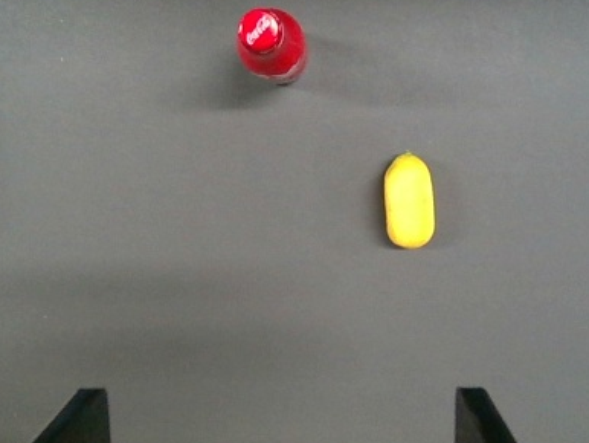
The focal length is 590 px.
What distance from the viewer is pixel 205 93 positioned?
553 millimetres

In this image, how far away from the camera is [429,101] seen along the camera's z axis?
546 millimetres

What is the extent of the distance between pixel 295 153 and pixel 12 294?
1.033ft

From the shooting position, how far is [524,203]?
22.05 inches

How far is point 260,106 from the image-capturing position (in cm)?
55.3

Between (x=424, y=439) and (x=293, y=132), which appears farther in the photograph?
(x=424, y=439)

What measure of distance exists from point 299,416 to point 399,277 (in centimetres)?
17.6

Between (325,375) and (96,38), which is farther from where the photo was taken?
(325,375)

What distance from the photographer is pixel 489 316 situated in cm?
58.1

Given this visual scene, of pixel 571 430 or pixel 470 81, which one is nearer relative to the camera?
pixel 470 81

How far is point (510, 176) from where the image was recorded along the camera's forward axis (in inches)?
21.89

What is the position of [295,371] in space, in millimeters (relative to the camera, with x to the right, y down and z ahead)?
(1, 151, 598)

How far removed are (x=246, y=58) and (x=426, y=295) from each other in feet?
0.996

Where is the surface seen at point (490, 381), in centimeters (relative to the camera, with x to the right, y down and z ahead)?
(19.8, 16.1, 59.3)

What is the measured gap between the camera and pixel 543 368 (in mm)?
588

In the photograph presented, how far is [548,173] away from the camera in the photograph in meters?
0.554

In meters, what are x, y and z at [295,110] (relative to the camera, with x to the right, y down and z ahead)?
(0.001, -0.105, 0.553)

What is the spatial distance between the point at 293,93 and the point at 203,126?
9.1cm

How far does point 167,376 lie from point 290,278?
162 millimetres

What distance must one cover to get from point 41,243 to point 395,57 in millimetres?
387

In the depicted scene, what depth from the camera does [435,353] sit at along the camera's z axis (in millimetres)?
589
